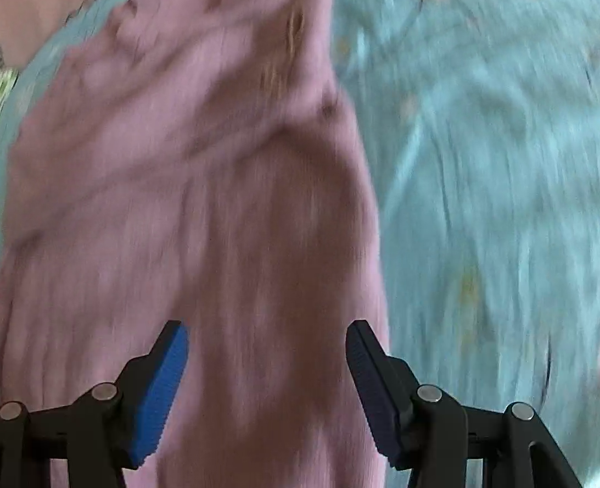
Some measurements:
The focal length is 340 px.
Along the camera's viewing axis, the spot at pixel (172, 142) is 22.5 cm out.
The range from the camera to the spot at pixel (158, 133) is 23.0 cm.
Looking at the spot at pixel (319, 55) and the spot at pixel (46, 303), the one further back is the spot at pixel (46, 303).
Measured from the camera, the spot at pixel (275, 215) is 18.0 cm away.
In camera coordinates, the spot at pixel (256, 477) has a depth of 14.3 cm.
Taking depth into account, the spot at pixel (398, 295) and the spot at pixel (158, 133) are 20.2 cm apart.
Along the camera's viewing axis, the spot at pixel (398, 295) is 14.5 cm out.
